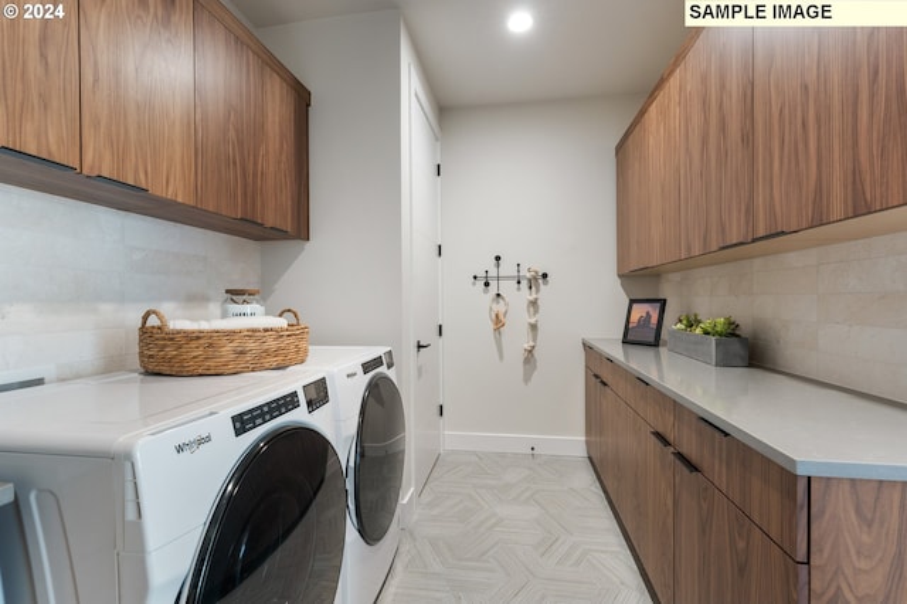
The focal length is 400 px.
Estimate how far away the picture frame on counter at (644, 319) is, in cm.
262.2
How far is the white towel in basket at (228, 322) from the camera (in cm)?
130.3
